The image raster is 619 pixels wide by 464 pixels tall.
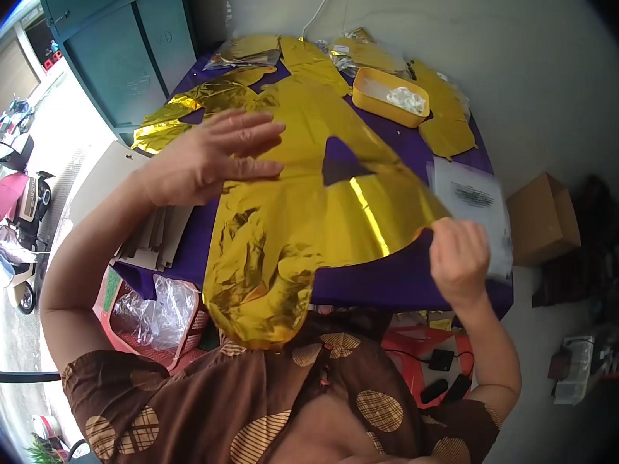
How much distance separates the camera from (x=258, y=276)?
23.3 centimetres

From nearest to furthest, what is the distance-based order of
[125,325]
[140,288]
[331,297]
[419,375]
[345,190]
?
[345,190] → [331,297] → [140,288] → [419,375] → [125,325]

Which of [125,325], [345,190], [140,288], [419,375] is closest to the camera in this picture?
[345,190]

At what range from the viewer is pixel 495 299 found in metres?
0.366

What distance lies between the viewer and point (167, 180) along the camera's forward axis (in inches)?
7.70

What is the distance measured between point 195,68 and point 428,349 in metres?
1.193

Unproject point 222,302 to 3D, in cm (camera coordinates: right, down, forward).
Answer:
(-8.8, 7.2, 22.4)

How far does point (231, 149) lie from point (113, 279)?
1.420 m

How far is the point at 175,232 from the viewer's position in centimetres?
36.1

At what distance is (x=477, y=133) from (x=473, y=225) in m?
0.521

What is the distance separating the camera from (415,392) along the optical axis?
0.600 metres

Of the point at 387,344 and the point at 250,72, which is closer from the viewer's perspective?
the point at 250,72

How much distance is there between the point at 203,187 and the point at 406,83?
1.891 feet

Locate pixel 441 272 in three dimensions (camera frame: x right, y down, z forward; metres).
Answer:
(0.163, 0.051, 0.258)

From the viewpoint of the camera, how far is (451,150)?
1.593ft

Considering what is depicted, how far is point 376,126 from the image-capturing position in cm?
50.2

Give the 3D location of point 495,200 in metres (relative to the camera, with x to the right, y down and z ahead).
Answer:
(0.449, -0.075, 0.438)

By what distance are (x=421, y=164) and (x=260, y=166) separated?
387 millimetres

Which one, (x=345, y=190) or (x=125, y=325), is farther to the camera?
(x=125, y=325)

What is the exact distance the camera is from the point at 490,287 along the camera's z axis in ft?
1.191

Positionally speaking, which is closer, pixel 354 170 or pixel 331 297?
pixel 354 170

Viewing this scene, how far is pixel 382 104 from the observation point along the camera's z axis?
18.44 inches

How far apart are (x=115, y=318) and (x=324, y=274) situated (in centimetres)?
96.1
